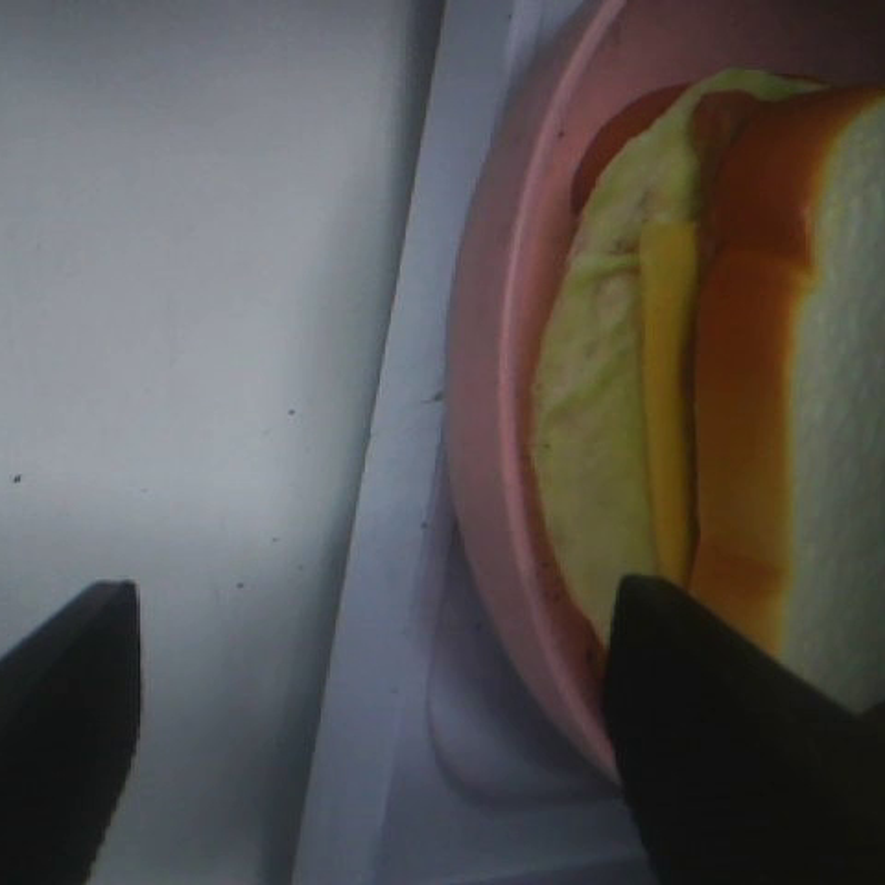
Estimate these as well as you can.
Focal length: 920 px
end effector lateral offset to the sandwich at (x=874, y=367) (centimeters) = 9.3 to the right
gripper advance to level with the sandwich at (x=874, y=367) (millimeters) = 59
